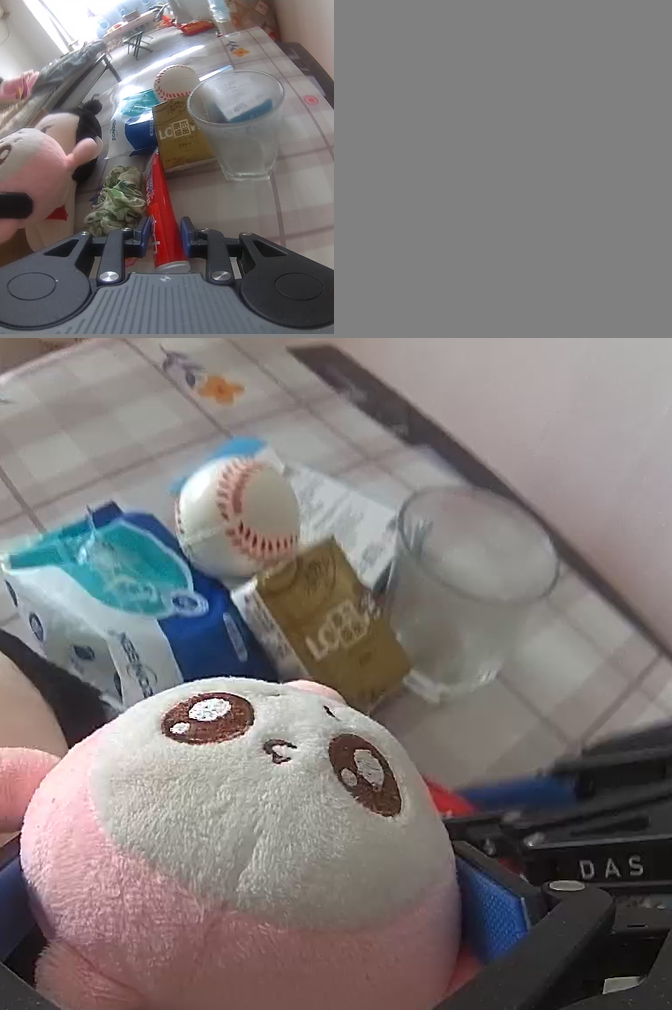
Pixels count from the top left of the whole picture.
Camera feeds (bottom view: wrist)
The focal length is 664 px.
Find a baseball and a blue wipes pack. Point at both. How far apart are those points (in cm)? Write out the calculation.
Baseball: pixel (238, 526), depth ≈ 27.4 cm
Blue wipes pack: pixel (122, 605), depth ≈ 26.2 cm
Difference across the image ≈ 5.8 cm
Depth difference = 27.4 - 26.2 = 1.2 cm
Distance = sqrt(difference across the image^2 + depth difference^2) = sqrt(5.8^2 + 1.2^2) = 5.9 cm
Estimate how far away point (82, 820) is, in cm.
9.6
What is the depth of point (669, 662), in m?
0.329
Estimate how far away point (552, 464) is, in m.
0.519
